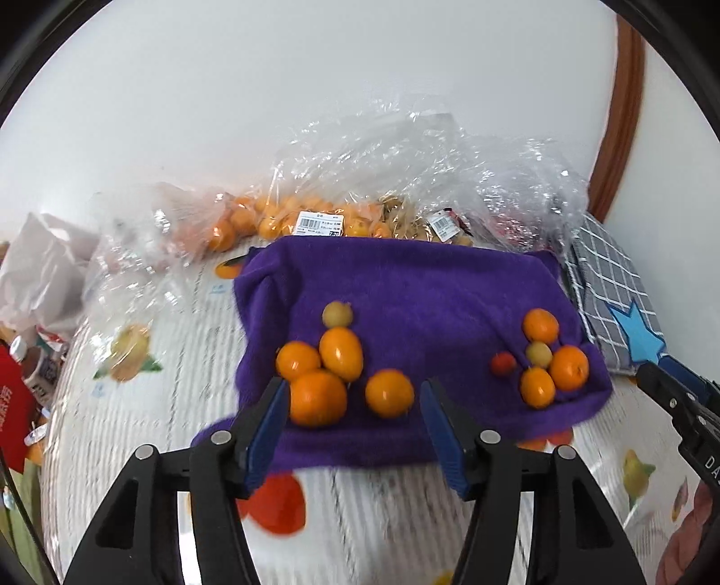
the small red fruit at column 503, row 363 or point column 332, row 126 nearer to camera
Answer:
The small red fruit at column 503, row 363.
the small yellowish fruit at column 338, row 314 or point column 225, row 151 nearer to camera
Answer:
The small yellowish fruit at column 338, row 314.
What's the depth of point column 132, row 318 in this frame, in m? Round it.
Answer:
Around 0.22 metres.
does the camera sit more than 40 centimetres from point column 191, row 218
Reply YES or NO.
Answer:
NO.
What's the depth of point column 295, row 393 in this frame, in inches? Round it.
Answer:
Around 7 inches.
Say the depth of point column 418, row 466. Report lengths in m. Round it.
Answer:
Around 0.17 metres.
